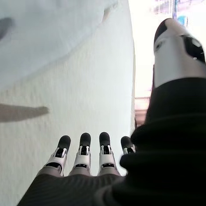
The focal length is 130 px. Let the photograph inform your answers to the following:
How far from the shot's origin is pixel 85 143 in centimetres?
13.6

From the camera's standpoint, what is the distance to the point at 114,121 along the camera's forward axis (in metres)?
0.491

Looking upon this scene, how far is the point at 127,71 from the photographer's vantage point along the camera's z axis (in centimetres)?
65.7

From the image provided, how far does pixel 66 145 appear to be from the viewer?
12.9 cm

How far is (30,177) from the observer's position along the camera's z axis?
0.200 metres

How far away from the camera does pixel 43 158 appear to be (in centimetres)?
21.3

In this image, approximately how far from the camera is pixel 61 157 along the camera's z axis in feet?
0.366

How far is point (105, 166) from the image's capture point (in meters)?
0.102
